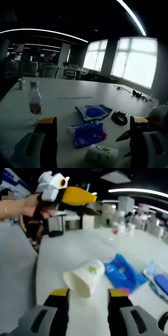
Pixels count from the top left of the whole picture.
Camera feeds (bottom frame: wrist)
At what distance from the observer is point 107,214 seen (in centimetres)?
494.2

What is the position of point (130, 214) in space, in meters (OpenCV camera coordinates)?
(1.701, -1.405, 2.286)

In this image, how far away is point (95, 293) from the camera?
16.5 centimetres

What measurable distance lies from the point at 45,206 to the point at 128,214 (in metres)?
3.092

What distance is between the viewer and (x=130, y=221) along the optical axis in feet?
7.538

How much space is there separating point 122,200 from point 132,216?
3594mm

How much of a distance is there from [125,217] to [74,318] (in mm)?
3222

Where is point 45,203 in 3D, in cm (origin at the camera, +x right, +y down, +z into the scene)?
(-9.1, -11.5, 14.1)

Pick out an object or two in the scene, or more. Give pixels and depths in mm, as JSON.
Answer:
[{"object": "tipped white paper cup", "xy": [84, 277], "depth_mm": 135}]

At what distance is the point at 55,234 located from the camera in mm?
461

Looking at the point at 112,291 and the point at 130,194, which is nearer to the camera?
the point at 112,291

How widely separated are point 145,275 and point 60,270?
27.4 cm

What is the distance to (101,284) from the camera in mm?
188

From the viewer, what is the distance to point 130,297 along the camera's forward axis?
0.476 feet

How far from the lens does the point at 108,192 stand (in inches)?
176.07

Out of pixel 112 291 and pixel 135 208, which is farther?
pixel 135 208

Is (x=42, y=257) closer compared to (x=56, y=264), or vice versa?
(x=56, y=264)

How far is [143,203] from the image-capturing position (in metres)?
3.568
